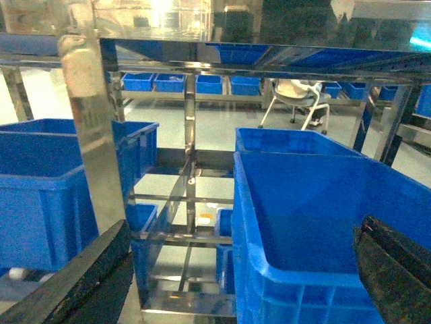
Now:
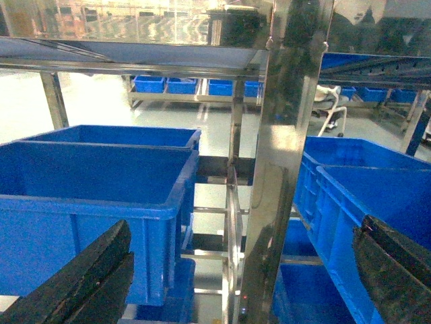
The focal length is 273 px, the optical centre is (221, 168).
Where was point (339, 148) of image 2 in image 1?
[292, 140]
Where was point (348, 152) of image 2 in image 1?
[300, 144]
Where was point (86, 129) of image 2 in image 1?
[50, 122]
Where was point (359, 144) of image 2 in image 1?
[311, 136]
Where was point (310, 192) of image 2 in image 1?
hidden
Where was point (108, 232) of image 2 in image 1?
on the gripper
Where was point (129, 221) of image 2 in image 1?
[27, 191]
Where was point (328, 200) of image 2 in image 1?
hidden
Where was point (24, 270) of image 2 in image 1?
out of view
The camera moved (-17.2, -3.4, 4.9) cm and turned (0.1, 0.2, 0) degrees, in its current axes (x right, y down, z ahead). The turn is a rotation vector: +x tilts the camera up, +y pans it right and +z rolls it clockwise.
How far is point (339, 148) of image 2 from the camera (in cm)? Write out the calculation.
Match in image 1: (292, 140)
Lens distortion: small
Corrected for the turn = (292, 140) rotated by (-0.1, -0.2, 0) degrees = (291, 141)
Disparity in x = 291 − 339 = -48 px
Pixels from centre = 291 − 221 = 70 px
Depth = (focal length × move right − pixels from centre × move ahead) / disparity = (273 × (-17.2) − 70 × 4.9) / (-48) = (-4695.6 − 343) / (-48) = -5038.6 / (-48) = 105.0 cm
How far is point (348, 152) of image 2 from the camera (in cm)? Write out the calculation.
Match in image 1: (300, 144)
Lens distortion: small
Corrected for the turn = (300, 144) rotated by (-0.1, -0.2, 0) degrees = (299, 145)
Disparity in x = 299 − 348 = -49 px
Pixels from centre = 299 − 221 = 78 px
Depth = (focal length × move right − pixels from centre × move ahead) / disparity = (273 × (-17.2) − 78 × 4.9) / (-49) = (-4695.6 − 382.2) / (-49) = -5077.8 / (-49) = 103.6 cm
